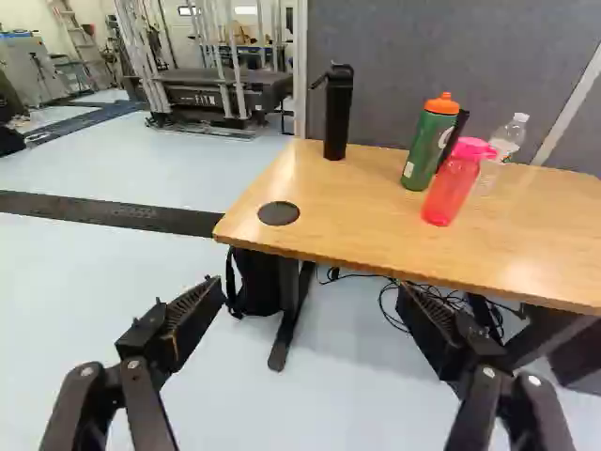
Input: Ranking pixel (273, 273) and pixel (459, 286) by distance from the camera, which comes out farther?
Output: pixel (273, 273)
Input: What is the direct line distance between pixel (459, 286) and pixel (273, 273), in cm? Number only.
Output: 78.4
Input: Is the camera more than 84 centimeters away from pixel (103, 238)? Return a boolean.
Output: true
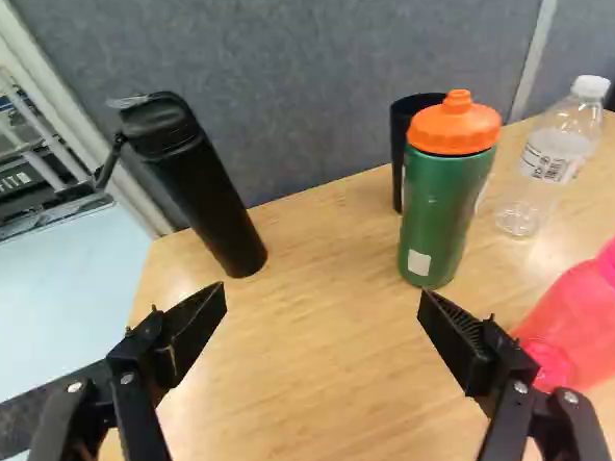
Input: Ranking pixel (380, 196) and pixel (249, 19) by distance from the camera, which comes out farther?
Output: pixel (380, 196)
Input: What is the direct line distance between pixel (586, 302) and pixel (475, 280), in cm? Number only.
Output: 16.7
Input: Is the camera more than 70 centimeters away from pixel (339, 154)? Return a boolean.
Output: false
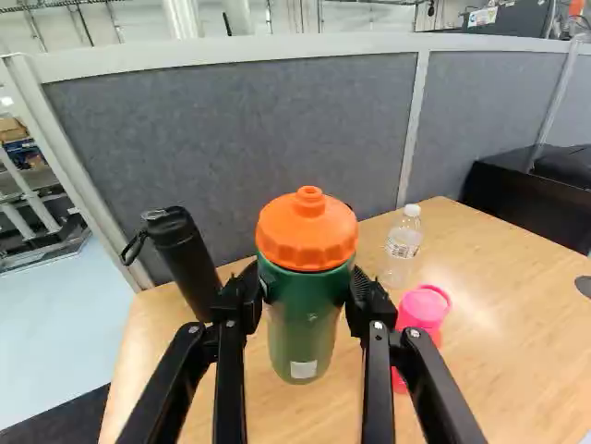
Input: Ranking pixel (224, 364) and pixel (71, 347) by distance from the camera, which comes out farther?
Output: pixel (71, 347)
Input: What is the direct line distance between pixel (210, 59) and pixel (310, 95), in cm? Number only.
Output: 22.5
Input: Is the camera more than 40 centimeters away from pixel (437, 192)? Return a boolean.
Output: true
